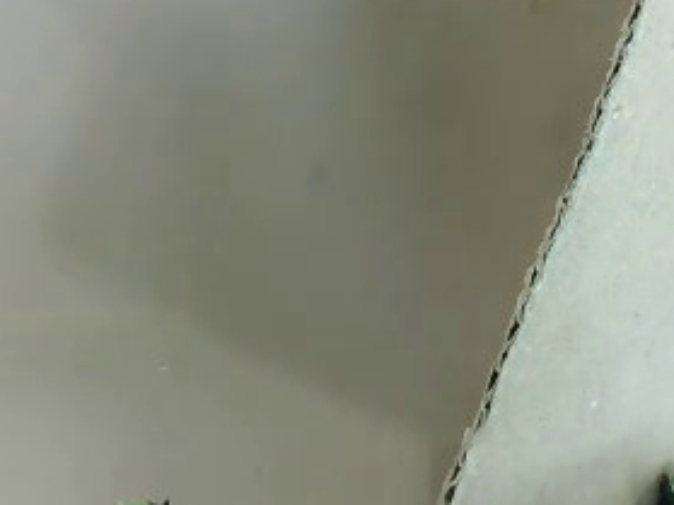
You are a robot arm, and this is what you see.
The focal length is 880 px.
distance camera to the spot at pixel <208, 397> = 25.5 cm
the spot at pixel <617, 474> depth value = 12.7 cm
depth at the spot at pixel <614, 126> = 10.2 cm
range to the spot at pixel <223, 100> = 23.1 cm
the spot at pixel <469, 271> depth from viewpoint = 26.3 cm
